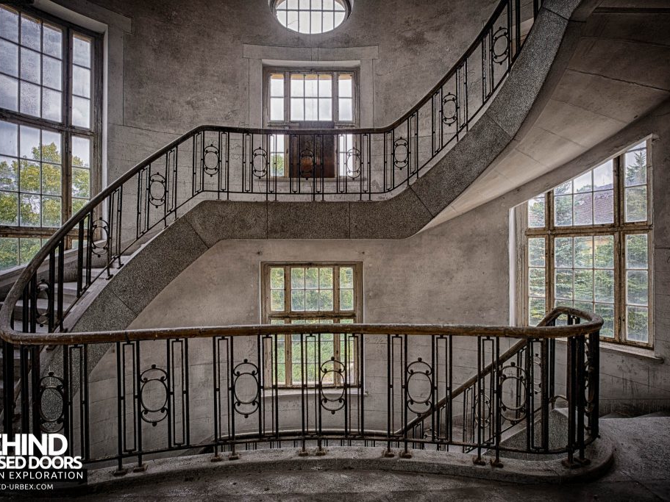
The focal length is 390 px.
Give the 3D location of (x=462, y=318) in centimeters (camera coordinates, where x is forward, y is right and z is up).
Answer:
(550, 181, -96)

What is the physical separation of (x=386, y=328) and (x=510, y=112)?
2.11m

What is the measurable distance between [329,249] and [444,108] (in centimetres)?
258

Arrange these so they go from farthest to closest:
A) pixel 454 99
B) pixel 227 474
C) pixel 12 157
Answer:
pixel 12 157 → pixel 454 99 → pixel 227 474

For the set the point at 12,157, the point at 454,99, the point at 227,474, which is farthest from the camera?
the point at 12,157

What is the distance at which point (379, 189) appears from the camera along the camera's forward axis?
222 inches

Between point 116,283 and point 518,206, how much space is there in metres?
5.08

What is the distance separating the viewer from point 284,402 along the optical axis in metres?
5.46

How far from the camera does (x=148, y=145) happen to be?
17.3 feet

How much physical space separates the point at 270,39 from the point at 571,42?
14.2 feet

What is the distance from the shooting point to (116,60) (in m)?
5.10

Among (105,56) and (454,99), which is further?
(105,56)

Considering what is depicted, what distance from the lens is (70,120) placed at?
4910 millimetres

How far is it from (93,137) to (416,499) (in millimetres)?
5491

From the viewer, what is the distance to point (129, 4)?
522 cm

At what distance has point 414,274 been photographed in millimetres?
5546

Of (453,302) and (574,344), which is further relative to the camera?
(453,302)

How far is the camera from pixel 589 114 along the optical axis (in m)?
3.46

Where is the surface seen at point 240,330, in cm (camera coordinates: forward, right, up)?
(227, -55, -47)

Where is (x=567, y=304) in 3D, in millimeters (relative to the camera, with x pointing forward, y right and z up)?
(5144, 3090, -713)

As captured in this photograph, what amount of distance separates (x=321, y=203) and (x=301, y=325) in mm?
1907

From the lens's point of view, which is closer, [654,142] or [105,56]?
[654,142]

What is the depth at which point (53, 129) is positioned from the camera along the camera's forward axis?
4789 mm
